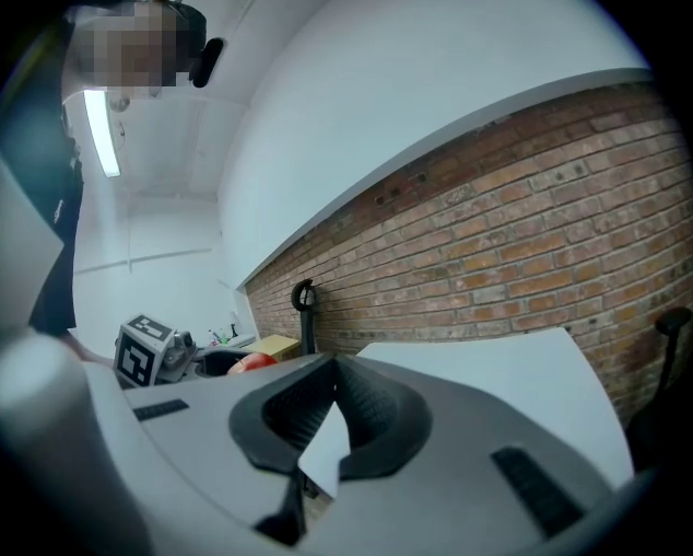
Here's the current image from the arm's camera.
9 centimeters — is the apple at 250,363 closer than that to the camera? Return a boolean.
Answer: false
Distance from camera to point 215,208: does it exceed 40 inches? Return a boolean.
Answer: true
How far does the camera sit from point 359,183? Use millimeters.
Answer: around 553 millimeters
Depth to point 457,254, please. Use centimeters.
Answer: around 49.5 centimeters
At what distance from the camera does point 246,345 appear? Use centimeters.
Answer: around 170.8 centimeters
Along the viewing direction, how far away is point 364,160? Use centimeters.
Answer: around 50.1 centimeters
